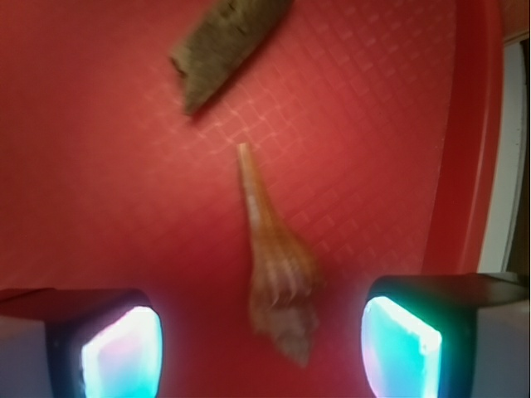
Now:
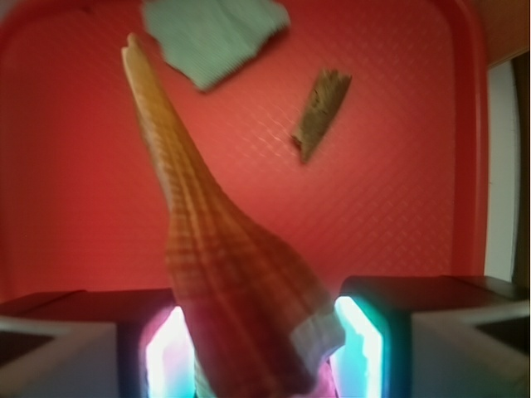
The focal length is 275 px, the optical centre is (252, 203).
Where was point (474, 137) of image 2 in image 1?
[478, 137]
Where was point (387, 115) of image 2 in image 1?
[349, 72]
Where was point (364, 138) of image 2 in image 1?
[306, 101]
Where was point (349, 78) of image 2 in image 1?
out of view
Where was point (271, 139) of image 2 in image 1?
[142, 68]
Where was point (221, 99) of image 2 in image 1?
out of view
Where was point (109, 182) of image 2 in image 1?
out of view
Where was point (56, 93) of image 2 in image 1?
out of view
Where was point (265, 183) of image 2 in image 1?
[114, 146]
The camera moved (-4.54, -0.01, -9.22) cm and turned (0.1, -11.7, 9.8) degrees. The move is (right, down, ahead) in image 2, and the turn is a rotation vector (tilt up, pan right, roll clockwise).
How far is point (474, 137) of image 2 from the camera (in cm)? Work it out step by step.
In image 1: (478, 137)
Lens distortion: too large to triangulate
Depth by eye: about 18.3 cm
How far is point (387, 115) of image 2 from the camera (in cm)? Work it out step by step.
In image 1: (349, 72)
Lens distortion: small
With the camera's turn undone = (349, 72) rotated by (-0.1, 11.7, -9.8) degrees = (390, 40)
Disparity in y = 40 - 115 = -75 px
Pixels from centre = 40 - 203 = -163 px
Depth = (focal length * move down - pixels from centre * move ahead) / disparity = (275 * (-0.01) - (-163) * (-9.22)) / (-75) = (-2.75 - 1502.86) / (-75) = -1505.61 / (-75) = 20.1 cm
